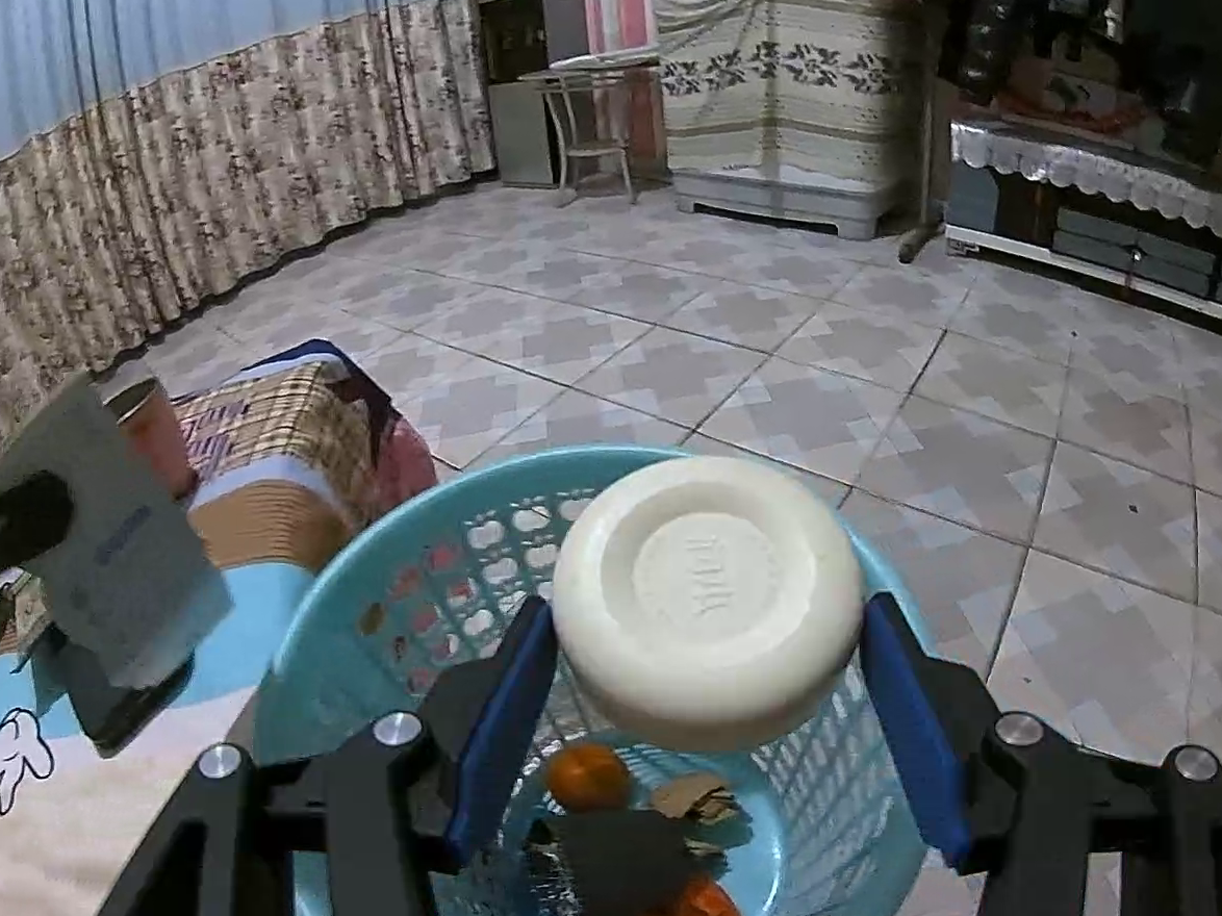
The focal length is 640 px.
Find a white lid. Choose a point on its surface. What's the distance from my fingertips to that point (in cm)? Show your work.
Where the fingertips would meet: at (710, 613), depth: about 12.9 cm
White lid: at (709, 598), depth: about 11.2 cm
Forward = object depth - fingertip depth = 11.2 - 12.9 = -1.7 cm
Right of the fingertips: about 0.0 cm
Down from the fingertips: about -0.8 cm
Total distance = sqrt(forward^2 + right^2 + down^2) = sqrt((-1.7)^2 + 0.0^2 + (-0.8)^2) = 1.9 cm
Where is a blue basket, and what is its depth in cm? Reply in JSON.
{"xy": [371, 587], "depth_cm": 24.4}
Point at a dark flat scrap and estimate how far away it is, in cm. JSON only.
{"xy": [626, 873], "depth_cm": 27.1}
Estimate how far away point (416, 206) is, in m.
2.618
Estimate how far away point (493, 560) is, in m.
0.292
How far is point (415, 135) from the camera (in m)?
2.422
